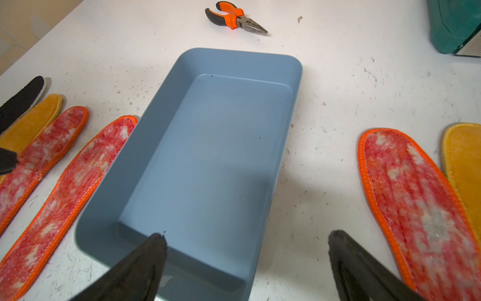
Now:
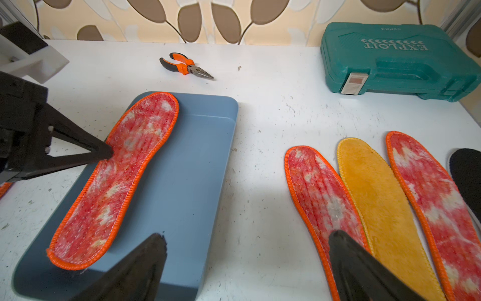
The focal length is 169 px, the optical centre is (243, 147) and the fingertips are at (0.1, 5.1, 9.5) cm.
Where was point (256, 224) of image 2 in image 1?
[315, 221]
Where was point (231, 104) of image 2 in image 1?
[292, 66]
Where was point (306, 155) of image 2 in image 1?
[394, 142]
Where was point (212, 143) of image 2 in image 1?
[262, 115]
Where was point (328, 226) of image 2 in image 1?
[422, 246]
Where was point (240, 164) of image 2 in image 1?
[297, 145]
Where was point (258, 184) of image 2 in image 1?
[319, 172]
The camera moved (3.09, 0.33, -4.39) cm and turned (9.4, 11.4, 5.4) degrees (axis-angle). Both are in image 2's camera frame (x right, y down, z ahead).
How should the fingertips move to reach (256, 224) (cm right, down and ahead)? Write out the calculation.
Same point in image 1: (315, 221)
Lens distortion: small
With the camera's turn undone = (315, 221) rotated by (-9.4, -11.4, -5.4) degrees = (290, 244)
Parallax in x = 290 - 256 = 34 px
Pixels from centre = 290 - 243 = 47 px
Depth = (focal length * move right - pixels from centre * move ahead) / parallax = (169 * 3.09 - 47 * (-4.39)) / 34 = (522.21 - (-206.33)) / 34 = 728.54 / 34 = 21.4 cm
Right of the camera ≈ 1.6 cm
Down from the camera ≈ 9.1 cm
Offset = (right, down, depth) - fingertips = (1.6, 9.1, 21.4) - (0.1, 5.1, 9.5) = (1.5, 4.0, 11.9) cm
Would the fingertips close on that exact spot? no
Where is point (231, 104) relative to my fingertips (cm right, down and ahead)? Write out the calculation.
Same point in image 1: (292, 66)
Lens distortion: small
With the camera's turn undone = (292, 66) rotated by (-9.4, -11.4, -5.4) degrees = (249, 98)
Parallax in x = 249 - 231 = 18 px
Pixels from centre = 249 - 243 = 6 px
Depth = (focal length * move right - pixels from centre * move ahead) / parallax = (169 * 3.09 - 6 * (-4.39)) / 18 = (522.21 - (-26.34)) / 18 = 548.55 / 18 = 30.5 cm
Right of the camera ≈ -2.2 cm
Down from the camera ≈ -7.3 cm
Offset = (right, down, depth) - fingertips = (-2.2, -7.3, 30.5) - (0.1, 5.1, 9.5) = (-2.3, -12.4, 21.0) cm
Would the fingertips close on that exact spot? no
